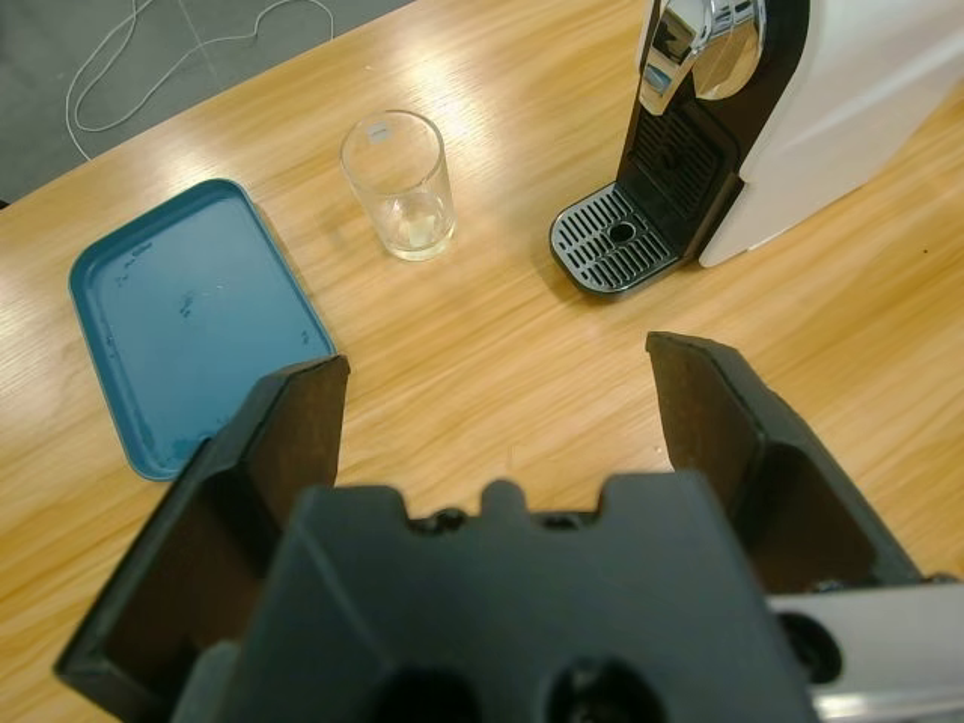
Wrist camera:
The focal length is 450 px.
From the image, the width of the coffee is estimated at 6.5 centimeters.
